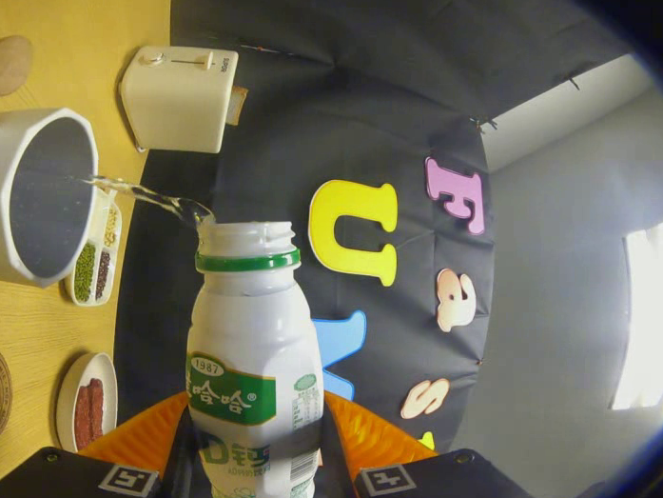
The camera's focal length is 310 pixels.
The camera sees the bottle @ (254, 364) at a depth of 3.6 inches.
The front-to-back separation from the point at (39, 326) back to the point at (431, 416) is 32.2 inches.
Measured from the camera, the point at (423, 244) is 47.6 inches away.
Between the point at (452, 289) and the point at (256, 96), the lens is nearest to the point at (256, 96).
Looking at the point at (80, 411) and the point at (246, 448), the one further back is the point at (80, 411).
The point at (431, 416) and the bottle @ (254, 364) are 50.6 inches apart.
